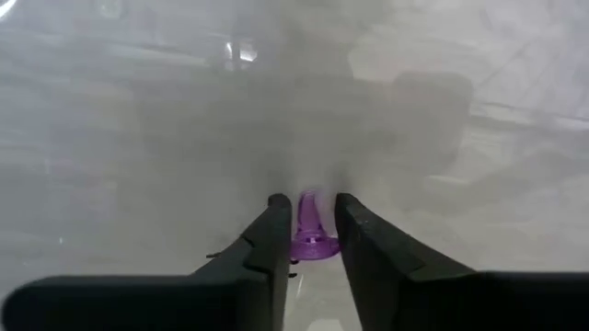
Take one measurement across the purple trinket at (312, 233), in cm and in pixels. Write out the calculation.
Real size ≈ 2.6 cm
Opposite edges: (306, 191), (316, 259)
Size in the image = √((316 - 306)² + (259 - 191)²) = 69 px
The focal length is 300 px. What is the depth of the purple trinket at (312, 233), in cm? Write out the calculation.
Depth = focal length · real size / size in the image = 300 · 2.6 / 69 = 11.3 cm
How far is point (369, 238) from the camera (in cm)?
7.7
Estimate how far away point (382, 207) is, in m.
0.117
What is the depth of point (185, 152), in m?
0.102
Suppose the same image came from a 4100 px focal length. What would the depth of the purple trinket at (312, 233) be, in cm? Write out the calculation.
Depth = focal length · real size / size in the image = 4100 · 2.6 / 69 = 154.5 cm
